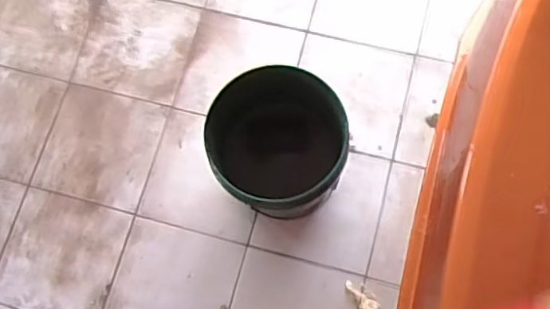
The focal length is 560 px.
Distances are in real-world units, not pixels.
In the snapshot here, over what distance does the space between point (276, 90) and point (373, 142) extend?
288 millimetres

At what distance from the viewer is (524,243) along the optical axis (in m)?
0.688

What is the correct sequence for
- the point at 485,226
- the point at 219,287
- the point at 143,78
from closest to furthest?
the point at 485,226, the point at 219,287, the point at 143,78

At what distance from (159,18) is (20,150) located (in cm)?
51.4

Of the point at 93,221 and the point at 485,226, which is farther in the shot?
the point at 93,221

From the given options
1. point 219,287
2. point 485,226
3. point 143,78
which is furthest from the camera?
point 143,78

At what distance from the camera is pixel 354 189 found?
1409 millimetres

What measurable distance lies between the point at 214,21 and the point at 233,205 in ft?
1.707

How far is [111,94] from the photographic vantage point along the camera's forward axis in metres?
1.495

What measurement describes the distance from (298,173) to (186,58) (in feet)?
1.467

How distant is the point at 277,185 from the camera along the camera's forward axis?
1429 millimetres

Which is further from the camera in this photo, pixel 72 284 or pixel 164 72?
pixel 164 72

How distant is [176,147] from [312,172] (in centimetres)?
35.5

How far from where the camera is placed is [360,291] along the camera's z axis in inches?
52.46

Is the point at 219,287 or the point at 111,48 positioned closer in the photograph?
the point at 219,287

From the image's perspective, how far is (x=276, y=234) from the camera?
138.9cm

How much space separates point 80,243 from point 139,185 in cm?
20.1

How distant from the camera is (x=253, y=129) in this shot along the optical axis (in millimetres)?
1379

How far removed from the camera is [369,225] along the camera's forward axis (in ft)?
4.535

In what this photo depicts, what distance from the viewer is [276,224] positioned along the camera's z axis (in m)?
1.396

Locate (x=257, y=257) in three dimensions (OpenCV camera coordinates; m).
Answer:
(-0.044, 0.254, 1.380)

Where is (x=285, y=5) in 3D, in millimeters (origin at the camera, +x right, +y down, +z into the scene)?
(30, -414, 1556)

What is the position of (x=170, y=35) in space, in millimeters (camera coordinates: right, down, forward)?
(-290, -330, 1555)
